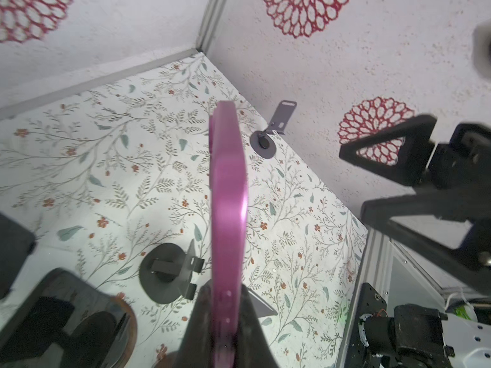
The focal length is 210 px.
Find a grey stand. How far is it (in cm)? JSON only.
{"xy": [261, 142], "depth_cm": 58.8}
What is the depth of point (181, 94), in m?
0.547
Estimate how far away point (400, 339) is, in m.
0.369
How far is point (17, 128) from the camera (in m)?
0.356
